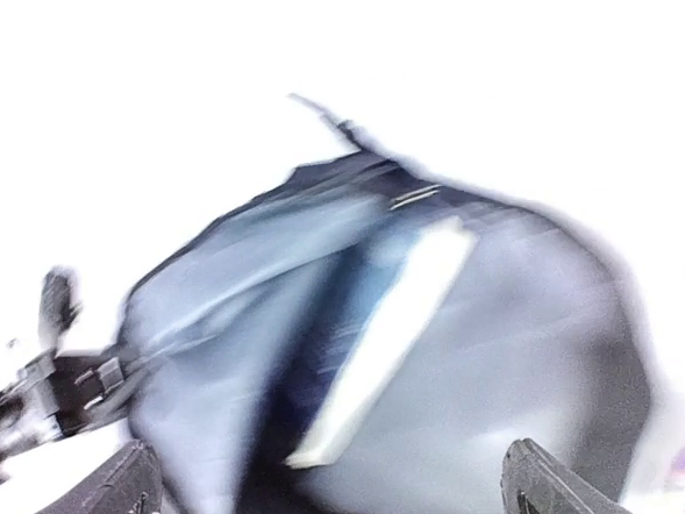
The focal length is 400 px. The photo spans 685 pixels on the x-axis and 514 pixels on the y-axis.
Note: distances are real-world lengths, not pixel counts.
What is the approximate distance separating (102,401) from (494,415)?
0.285 metres

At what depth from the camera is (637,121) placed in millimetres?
232

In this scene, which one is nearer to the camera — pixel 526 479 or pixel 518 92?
pixel 526 479

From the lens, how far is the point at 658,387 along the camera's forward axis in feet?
0.591

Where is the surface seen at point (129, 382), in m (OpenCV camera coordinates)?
(-0.166, 0.097, 0.273)

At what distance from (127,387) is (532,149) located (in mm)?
371

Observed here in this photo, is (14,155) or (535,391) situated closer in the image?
(535,391)

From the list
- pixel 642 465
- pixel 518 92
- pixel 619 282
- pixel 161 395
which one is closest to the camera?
pixel 642 465

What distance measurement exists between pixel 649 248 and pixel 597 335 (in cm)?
6.8

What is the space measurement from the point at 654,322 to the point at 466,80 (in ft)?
0.906

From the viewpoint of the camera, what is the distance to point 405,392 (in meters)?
0.264

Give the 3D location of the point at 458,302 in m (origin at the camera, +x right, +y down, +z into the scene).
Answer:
(0.083, 0.033, 0.277)

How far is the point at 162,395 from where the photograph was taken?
27.4 cm

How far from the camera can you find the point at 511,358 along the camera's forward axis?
239 millimetres

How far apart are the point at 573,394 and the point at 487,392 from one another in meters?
0.057

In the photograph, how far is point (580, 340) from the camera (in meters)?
0.222

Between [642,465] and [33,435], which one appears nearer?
[642,465]

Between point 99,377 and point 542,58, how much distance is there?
0.466 m

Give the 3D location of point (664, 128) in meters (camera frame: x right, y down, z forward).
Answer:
(0.235, -0.095, 0.217)

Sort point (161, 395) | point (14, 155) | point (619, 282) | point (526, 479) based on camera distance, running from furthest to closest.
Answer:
point (14, 155) → point (161, 395) → point (619, 282) → point (526, 479)

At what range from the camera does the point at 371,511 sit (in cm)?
23.2

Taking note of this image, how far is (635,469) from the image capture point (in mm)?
172

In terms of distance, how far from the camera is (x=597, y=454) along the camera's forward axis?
19.0 cm
